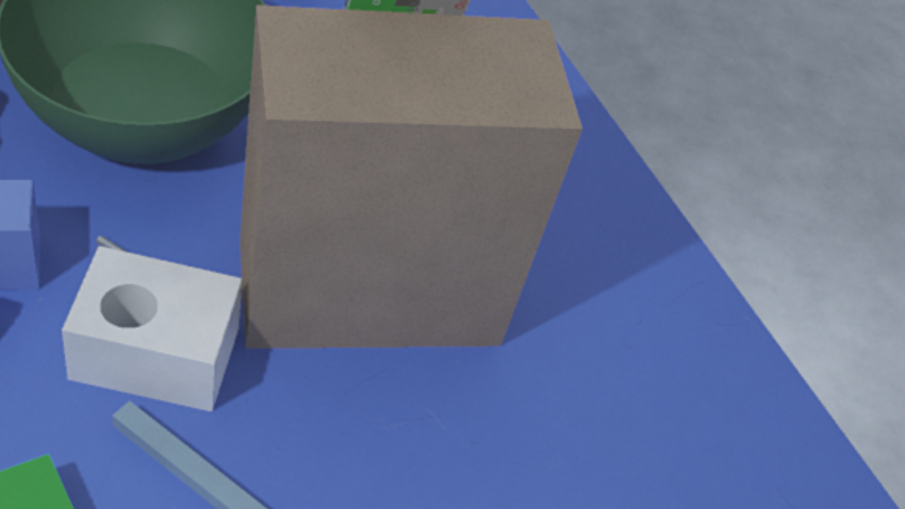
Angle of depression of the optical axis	47°
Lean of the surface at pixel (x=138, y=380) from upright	0°
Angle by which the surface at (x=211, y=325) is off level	0°
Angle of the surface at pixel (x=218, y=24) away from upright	29°
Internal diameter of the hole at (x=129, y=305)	2.4 cm
